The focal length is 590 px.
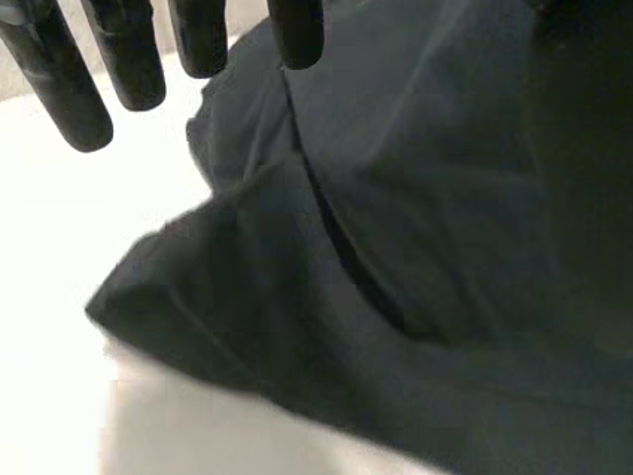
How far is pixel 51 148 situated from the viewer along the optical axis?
21.88 inches

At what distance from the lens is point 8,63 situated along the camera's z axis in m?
0.63

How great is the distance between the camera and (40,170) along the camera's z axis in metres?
0.53

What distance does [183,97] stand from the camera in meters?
0.60

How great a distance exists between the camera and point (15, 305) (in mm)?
405

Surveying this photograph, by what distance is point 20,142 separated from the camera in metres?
0.57
